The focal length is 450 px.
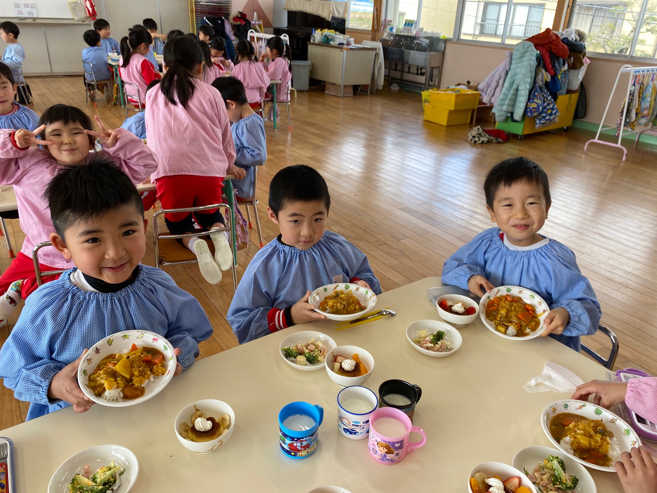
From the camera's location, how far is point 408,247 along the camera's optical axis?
336 cm

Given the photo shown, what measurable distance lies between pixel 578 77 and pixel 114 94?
23.1 feet

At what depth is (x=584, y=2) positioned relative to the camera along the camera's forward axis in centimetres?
632

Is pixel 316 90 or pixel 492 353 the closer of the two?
pixel 492 353

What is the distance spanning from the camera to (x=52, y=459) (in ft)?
2.79

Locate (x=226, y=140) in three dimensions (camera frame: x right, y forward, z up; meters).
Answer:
(-0.61, 2.65, 0.63)

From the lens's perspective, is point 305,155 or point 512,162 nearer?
point 512,162

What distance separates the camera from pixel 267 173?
4645mm

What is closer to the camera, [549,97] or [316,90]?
[549,97]

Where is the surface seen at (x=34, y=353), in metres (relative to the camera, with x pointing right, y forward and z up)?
(-0.73, 1.11, -0.27)

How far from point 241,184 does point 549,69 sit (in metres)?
4.78

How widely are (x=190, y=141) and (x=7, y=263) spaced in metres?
1.61

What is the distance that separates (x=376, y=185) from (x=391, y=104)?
403cm

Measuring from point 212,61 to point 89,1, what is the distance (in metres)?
5.56

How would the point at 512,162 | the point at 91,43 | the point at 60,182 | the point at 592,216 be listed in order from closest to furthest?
the point at 60,182, the point at 512,162, the point at 592,216, the point at 91,43

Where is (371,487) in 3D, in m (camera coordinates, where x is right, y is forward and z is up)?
(0.08, 0.82, -0.45)

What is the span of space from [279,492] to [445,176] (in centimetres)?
443

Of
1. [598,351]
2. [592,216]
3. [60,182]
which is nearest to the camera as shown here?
[60,182]

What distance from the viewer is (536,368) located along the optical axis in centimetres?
114

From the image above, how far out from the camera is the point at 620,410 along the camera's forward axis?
104 centimetres

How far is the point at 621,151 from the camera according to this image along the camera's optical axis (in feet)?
19.0

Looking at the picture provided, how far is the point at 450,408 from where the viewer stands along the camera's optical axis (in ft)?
3.29

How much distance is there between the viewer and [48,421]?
0.94 meters
